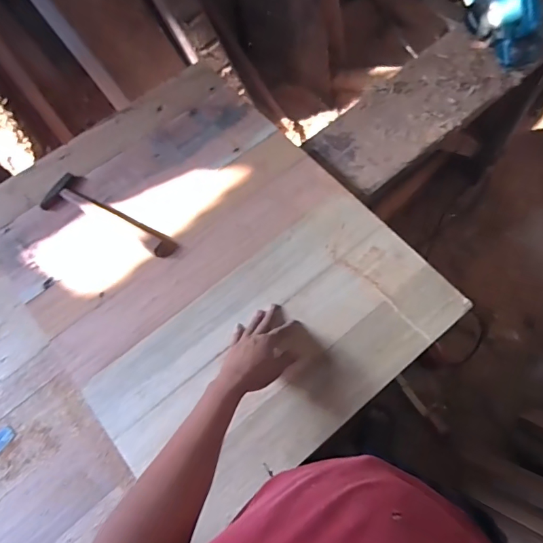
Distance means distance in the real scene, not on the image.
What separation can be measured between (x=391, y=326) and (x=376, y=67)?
126.5 centimetres

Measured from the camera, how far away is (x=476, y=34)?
0.993 metres

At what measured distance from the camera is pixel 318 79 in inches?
61.13

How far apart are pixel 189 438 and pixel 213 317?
0.283 meters

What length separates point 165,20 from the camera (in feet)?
3.695

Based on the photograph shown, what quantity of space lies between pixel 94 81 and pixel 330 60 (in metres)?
0.832

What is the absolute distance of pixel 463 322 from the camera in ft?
4.516

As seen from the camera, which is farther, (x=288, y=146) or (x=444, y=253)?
(x=444, y=253)

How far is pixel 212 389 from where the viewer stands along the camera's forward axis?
1.870ft

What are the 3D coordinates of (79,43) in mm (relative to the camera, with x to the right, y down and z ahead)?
(-509, -606, 1115)

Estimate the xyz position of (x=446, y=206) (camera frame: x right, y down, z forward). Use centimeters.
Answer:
(63.6, -23.5, 152.4)

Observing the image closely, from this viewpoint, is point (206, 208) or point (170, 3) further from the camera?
point (170, 3)

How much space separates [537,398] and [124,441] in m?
1.305

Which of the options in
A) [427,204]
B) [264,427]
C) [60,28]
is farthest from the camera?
[427,204]

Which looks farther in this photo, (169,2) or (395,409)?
(395,409)

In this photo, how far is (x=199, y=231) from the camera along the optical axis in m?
0.818

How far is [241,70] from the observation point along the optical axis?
50.54 inches

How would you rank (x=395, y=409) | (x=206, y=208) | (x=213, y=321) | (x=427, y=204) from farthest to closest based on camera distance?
(x=427, y=204)
(x=395, y=409)
(x=206, y=208)
(x=213, y=321)

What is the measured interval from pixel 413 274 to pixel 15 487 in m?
0.769

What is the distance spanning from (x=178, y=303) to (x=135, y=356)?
4.66 inches

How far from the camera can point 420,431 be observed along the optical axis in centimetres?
131.7

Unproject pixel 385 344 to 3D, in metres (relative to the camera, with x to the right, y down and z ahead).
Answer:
(0.195, 0.125, 0.723)

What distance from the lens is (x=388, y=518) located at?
33.6 centimetres
